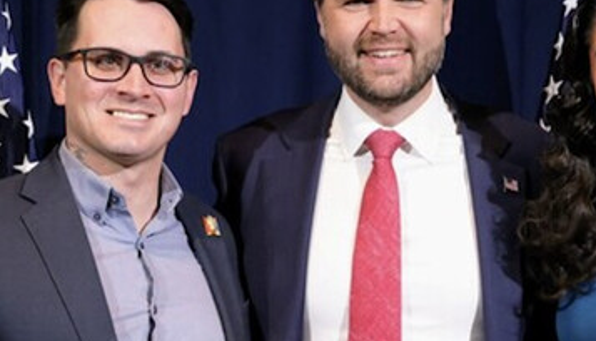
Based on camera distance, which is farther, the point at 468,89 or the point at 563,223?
the point at 468,89

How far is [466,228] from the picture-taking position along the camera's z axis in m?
2.29

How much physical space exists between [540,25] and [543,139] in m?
0.74

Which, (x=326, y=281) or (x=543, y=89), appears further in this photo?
(x=543, y=89)

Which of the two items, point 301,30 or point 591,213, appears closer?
point 591,213

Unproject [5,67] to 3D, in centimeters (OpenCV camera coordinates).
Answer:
(-72, -25, 276)

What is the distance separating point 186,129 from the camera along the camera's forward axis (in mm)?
3146

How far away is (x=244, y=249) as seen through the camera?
240 centimetres

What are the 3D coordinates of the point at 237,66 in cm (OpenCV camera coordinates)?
(-17, -30, 313)

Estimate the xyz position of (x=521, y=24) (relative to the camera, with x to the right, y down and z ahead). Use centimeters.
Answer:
(64, -42, 310)

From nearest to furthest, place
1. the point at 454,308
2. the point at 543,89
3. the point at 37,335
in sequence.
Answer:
the point at 37,335 < the point at 454,308 < the point at 543,89

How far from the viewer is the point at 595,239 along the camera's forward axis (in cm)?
199

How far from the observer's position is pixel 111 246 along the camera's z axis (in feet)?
6.50

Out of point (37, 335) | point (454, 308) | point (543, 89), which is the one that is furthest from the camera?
point (543, 89)

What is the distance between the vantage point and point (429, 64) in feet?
7.68

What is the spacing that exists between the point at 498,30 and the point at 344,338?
1236 mm

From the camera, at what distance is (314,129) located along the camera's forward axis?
2.45 meters

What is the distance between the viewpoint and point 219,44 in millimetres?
3131

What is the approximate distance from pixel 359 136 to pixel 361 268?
0.31 meters

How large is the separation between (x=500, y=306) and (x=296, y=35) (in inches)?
48.2

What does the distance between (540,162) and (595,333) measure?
53 centimetres

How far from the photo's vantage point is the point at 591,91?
210cm

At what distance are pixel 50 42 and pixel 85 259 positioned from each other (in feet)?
4.53
